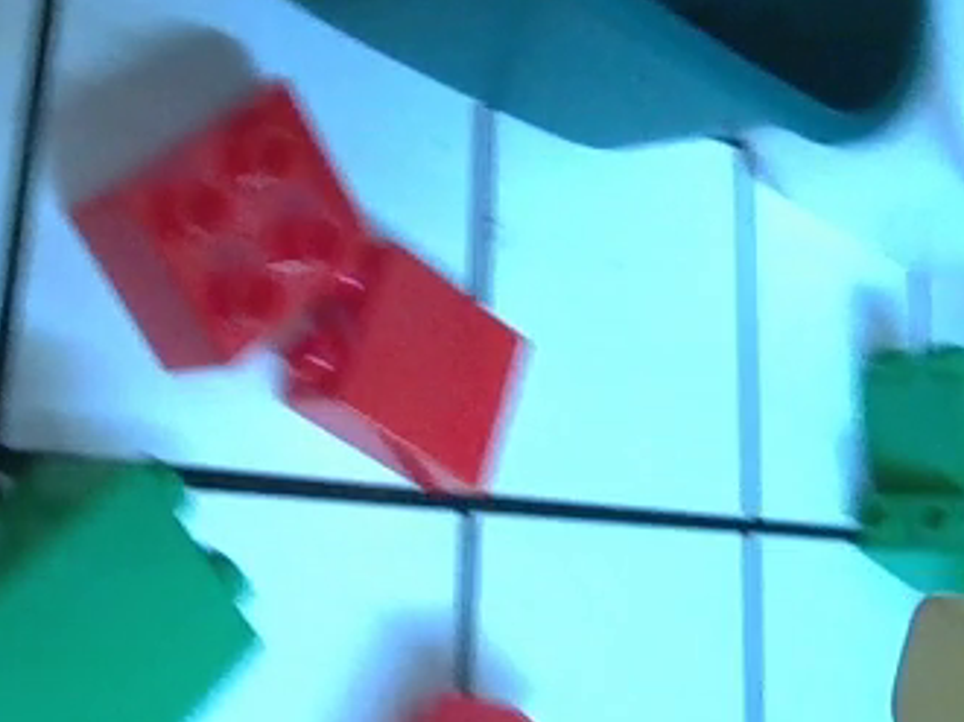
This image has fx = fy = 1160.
Pushing the small green brick at 942,545 away from the red lego at 235,226: right or left, camera view? Format: JSON -> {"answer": "right"}
With y pointing up, when moving the mouse from the red lego at 235,226 to the small green brick at 942,545, is the vertical offset negative or positive? Format: JSON -> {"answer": "negative"}
After the wrist spins the camera half a turn around its viewing axis, where would the small green brick at 942,545 be relative to the red lego at 235,226: left or right? Format: JSON -> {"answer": "left"}
If the red lego at 235,226 were moved to exactly where the small green brick at 942,545 is, would it look smaller in the photo? Format: JSON -> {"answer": "yes"}
